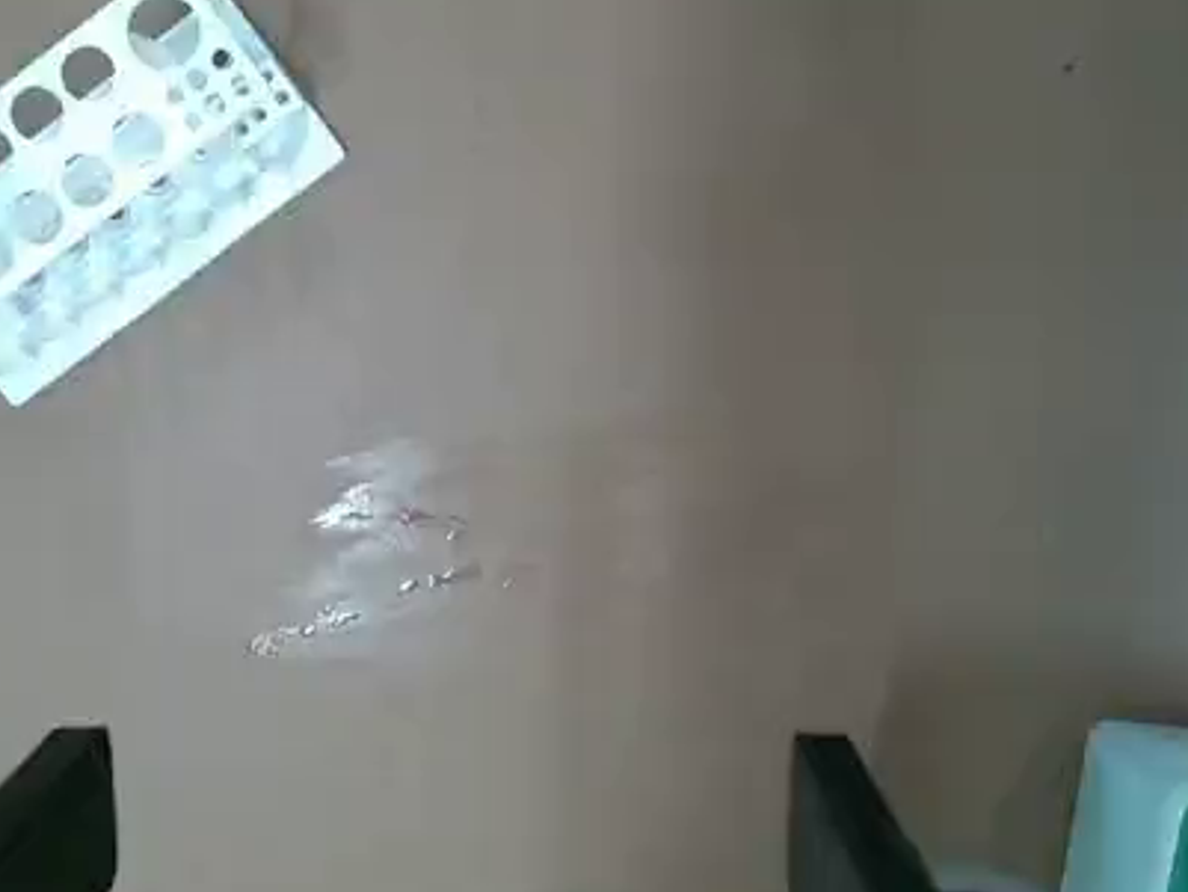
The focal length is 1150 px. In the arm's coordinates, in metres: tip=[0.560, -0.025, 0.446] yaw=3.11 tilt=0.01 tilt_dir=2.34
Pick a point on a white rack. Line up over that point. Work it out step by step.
White rack: at (57, 185)
Going straight down, the gripper lands at: (510, 358)
Offset right in the picture ≈ -0.189 m
Offset up in the picture ≈ 0.087 m
Picture right, in the arm's axes = (cos(yaw), sin(yaw)) = (cos(3.11), sin(3.11)) = (-1.000, 0.032)
Picture up, in the arm's axes = (-sin(yaw), cos(yaw)) = (-0.032, -1.000)
Move = offset right * picture right + offset up * picture up = -0.189 * (-1.000, 0.032) + 0.087 * (-0.032, -1.000) = (0.186, -0.093) m
New position = tip + move = (0.560, -0.025) + (0.186, -0.093) = (0.746, -0.118) m
Distance to move = sqrt(0.186^2 + (-0.093)^2) = 0.208 m
Lined up already (within 0.02 m)? 0.208 >= 0.02, so no
